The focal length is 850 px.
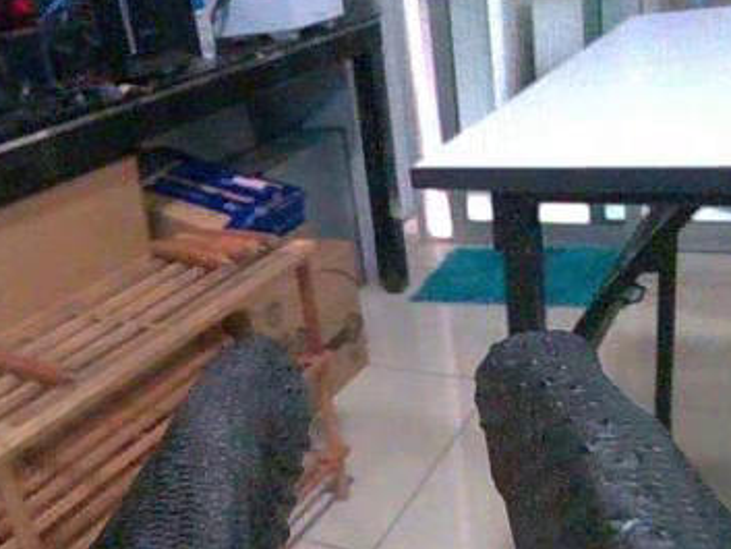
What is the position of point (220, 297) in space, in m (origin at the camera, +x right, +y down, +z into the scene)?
(-0.187, 0.030, 1.073)

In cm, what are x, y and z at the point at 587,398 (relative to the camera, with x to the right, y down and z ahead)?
(2.0, 1.1, 7.8)

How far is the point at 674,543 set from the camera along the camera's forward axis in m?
0.061

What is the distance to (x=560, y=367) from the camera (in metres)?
0.087

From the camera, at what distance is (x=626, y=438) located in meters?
0.069

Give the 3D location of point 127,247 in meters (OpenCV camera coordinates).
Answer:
(-0.360, -0.040, 1.254)

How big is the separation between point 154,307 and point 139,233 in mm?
226

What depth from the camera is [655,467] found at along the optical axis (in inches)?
2.60

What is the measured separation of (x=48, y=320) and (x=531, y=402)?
1101 millimetres

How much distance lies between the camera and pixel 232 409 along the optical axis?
81mm

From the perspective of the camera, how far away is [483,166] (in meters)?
0.612

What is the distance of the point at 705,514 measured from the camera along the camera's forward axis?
0.207 feet

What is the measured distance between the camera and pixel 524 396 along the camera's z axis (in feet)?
0.289

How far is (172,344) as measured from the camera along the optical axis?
3.222ft
